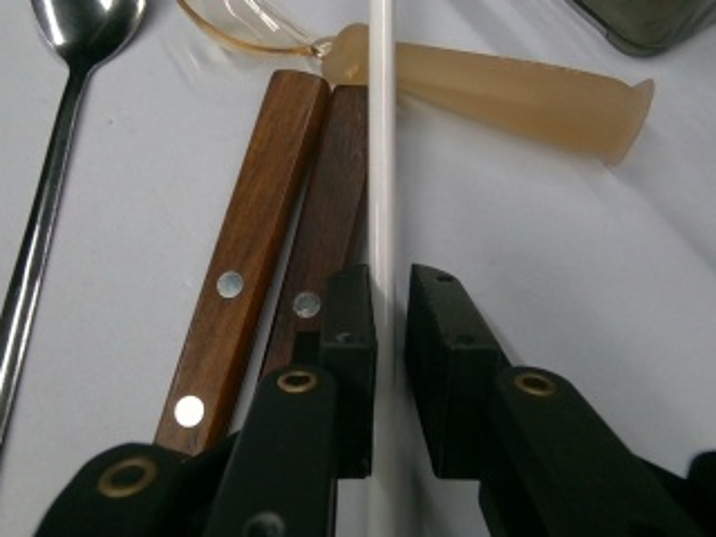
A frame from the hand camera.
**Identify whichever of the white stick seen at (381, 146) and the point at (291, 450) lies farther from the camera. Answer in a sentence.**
Looking at the white stick seen at (381, 146) and the point at (291, 450), the one further back is the white stick seen at (381, 146).

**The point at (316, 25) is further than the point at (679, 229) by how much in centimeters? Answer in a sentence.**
Relative to the camera, the point at (316, 25) is deeper than the point at (679, 229) by 2.4 centimeters.

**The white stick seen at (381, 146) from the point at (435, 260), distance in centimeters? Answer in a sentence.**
As the crow flies, the white stick seen at (381, 146) to the point at (435, 260) is 2.9 centimeters.

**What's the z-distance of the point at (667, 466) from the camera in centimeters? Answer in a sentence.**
Seen from the camera, the point at (667, 466) lies at a depth of 10.1 centimeters.

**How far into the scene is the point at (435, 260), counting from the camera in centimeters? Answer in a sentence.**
The z-distance from the camera to the point at (435, 260) is 11.3 centimeters.

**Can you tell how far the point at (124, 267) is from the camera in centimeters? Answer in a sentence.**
In this image, the depth of the point at (124, 267) is roughly 11.7 centimeters.

